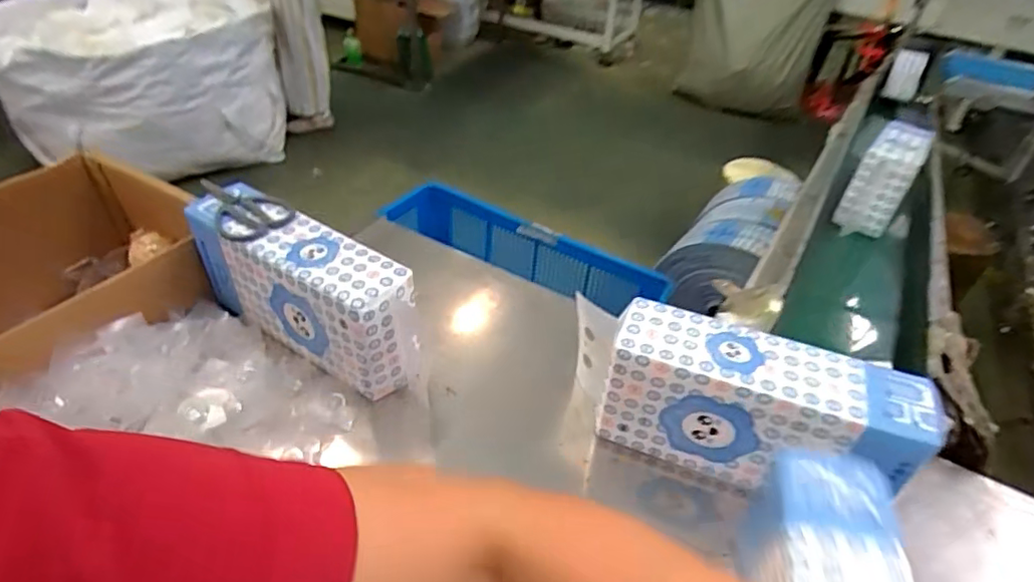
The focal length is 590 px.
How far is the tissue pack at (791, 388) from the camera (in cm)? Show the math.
Edges: (611, 354), (942, 447)
True size ≈ 37.5 cm
Size in pixels = √((942 - 611)² + (447 - 354)²) = 344 px
Distance = focal length · true size / size in pixels = 590 · 37.5 / 344 = 64.3 cm
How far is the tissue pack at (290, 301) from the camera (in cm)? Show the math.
Edges: (185, 207), (418, 356)
True size ≈ 35.0 cm
Size in pixels = √((418 - 185)² + (356 - 207)²) = 277 px
Distance = focal length · true size / size in pixels = 590 · 35.0 / 277 = 74.5 cm
